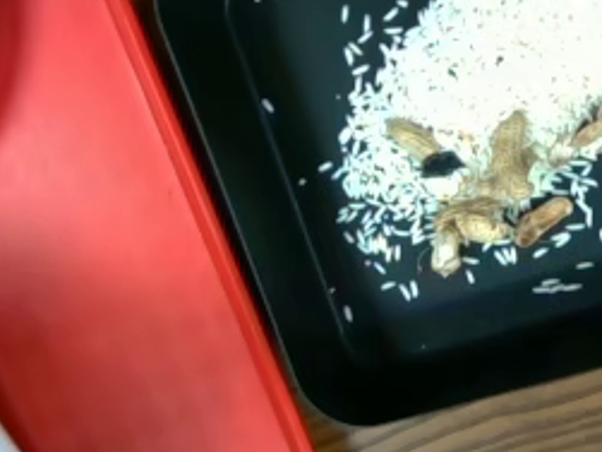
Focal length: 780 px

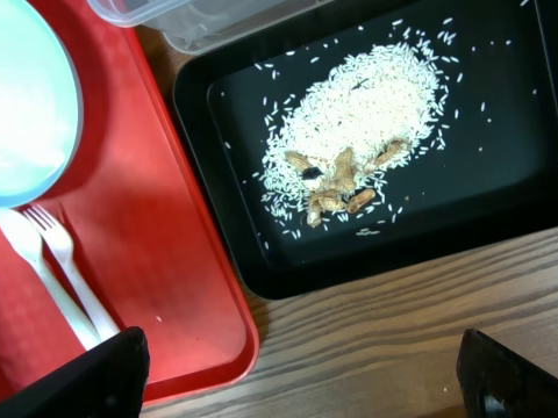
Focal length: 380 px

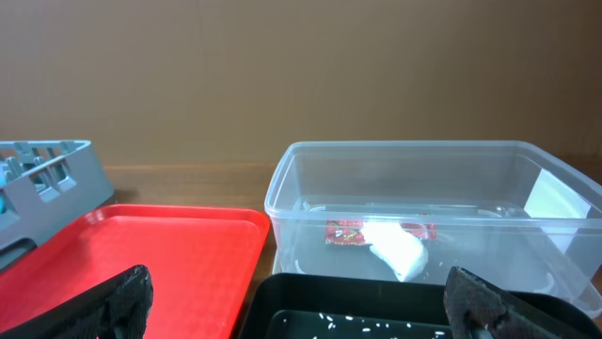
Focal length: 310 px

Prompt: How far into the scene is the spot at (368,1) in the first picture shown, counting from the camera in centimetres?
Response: 29 centimeters, roughly.

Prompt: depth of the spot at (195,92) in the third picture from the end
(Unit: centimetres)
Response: The camera is 29 centimeters from the spot at (195,92) in the third picture from the end.

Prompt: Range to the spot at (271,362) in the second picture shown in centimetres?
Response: I'd say 35 centimeters.

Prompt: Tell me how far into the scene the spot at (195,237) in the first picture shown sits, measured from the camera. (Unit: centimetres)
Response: Roughly 33 centimeters from the viewpoint.

